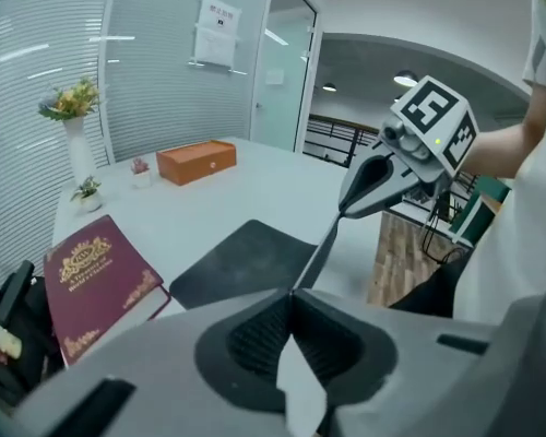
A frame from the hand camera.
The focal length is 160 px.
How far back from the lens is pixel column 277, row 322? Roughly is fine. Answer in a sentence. In camera coordinates, pixel column 277, row 322 has a depth of 4 inches.
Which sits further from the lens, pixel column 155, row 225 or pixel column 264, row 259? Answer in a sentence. From the camera's viewpoint, the farther of pixel column 264, row 259 and pixel column 155, row 225 is pixel column 155, row 225.
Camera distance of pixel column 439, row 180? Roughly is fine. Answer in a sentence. Pixel column 439, row 180 is at a depth of 5 inches.
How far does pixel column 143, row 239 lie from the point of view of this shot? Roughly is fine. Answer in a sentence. From where the picture was taken, pixel column 143, row 239 is about 11 inches away.
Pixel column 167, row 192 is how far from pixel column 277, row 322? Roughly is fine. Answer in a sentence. The real-world distance between pixel column 277, row 322 and pixel column 167, row 192 is approximately 18 inches.
